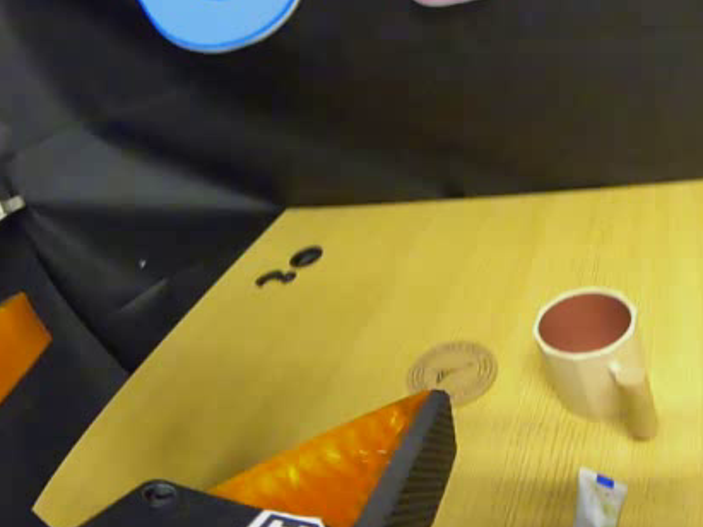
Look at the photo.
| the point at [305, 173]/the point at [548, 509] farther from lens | the point at [305, 173] |
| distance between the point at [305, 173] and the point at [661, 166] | 20.1 inches |
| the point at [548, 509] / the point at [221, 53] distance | 27.1 inches |
